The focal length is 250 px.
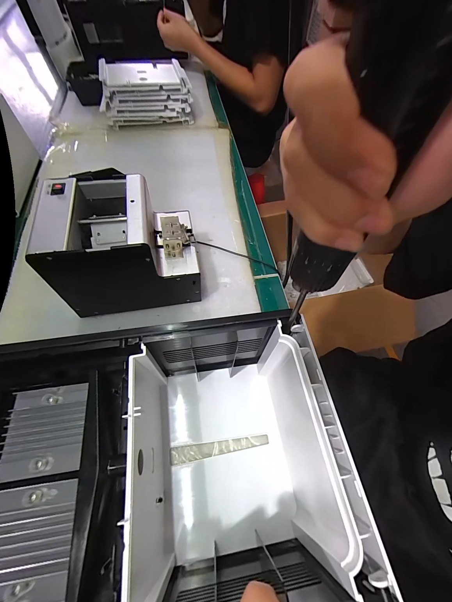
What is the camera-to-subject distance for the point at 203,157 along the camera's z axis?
0.60 m

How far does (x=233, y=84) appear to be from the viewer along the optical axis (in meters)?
0.75

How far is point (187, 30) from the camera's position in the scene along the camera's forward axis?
70.9 centimetres

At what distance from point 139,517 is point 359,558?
205 mm

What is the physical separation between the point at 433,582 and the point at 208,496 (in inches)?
9.66

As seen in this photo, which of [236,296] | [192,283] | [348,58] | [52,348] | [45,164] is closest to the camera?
[348,58]

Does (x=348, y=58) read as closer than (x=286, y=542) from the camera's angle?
Yes

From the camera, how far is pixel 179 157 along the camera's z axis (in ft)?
1.93

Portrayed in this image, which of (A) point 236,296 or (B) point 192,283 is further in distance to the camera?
(A) point 236,296

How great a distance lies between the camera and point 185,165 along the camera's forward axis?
0.58m

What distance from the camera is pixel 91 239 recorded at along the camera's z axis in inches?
12.15

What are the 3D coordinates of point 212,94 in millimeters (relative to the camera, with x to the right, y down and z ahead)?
(-42, -623, 761)

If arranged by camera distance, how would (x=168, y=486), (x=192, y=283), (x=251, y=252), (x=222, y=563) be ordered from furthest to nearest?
1. (x=251, y=252)
2. (x=192, y=283)
3. (x=168, y=486)
4. (x=222, y=563)

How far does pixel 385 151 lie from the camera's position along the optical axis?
8.2 cm

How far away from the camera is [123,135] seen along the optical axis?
62.8 centimetres

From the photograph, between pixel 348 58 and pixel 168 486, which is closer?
pixel 348 58

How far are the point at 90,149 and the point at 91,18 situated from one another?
0.55m

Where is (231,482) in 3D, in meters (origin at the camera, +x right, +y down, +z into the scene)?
(0.006, 0.204, 0.283)

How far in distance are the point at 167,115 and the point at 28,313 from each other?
56.2 cm

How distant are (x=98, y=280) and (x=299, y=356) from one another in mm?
252

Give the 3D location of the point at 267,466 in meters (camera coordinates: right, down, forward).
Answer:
(0.048, 0.191, 0.292)

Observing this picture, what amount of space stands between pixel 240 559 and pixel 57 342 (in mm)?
269

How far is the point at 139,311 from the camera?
15.17 inches
